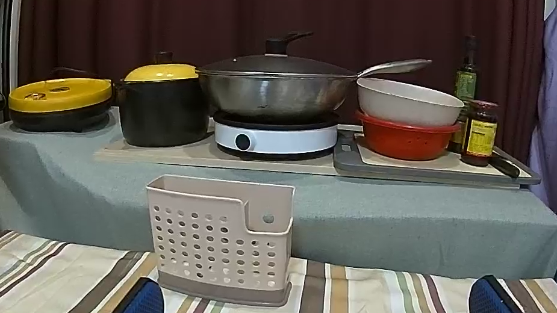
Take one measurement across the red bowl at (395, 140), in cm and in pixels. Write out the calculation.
Real size ≈ 16.8 cm
Edges: (364, 133), (447, 143)
Size in pixels = √((447 - 364)² + (143 - 133)²) = 84 px
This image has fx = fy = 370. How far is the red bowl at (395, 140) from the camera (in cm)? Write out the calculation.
Depth = focal length · real size / size in pixels = 370 · 16.8 / 84 = 74.0 cm
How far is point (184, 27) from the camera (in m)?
1.041
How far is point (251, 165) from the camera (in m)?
0.677
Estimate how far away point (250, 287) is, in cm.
45.2
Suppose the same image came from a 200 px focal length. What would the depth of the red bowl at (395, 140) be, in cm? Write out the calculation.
Depth = focal length · real size / size in pixels = 200 · 16.8 / 84 = 40.0 cm
